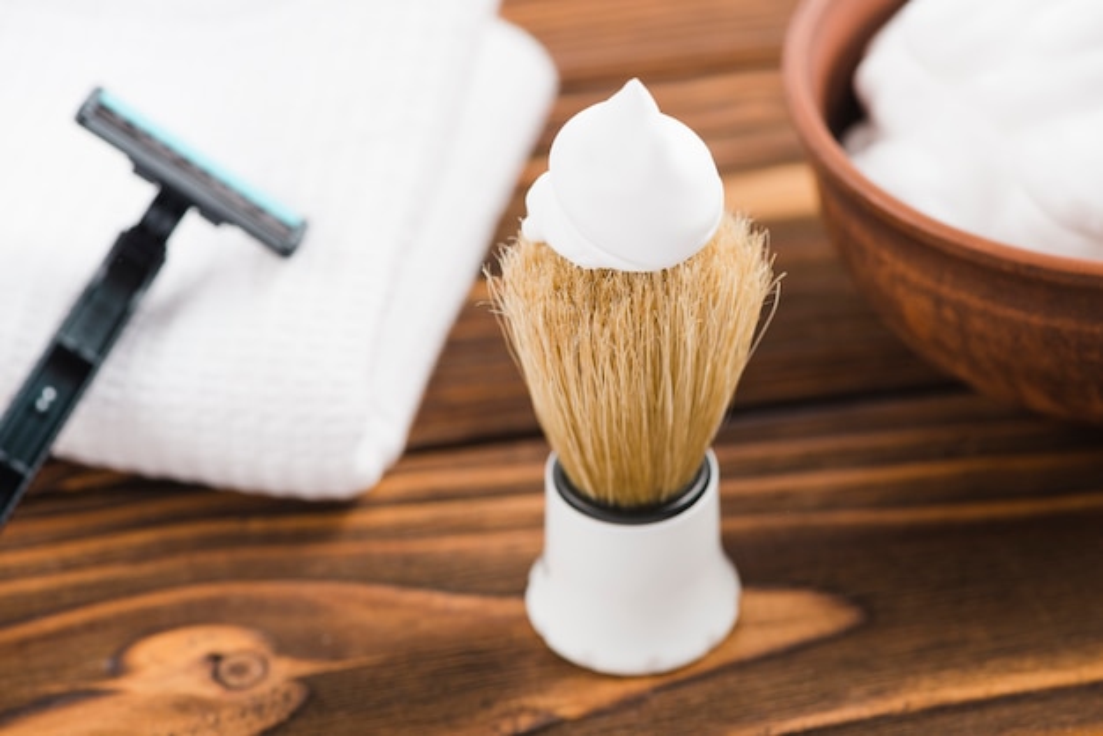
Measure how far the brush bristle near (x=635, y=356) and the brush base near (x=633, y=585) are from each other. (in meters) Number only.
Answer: 0.05
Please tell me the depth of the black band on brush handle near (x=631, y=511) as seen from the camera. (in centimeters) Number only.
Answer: 38
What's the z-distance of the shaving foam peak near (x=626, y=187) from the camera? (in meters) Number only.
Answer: 0.34
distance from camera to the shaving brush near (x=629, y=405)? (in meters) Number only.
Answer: 0.37
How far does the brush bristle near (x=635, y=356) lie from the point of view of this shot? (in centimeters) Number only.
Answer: 36
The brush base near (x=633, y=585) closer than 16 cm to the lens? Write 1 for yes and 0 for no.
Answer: 0
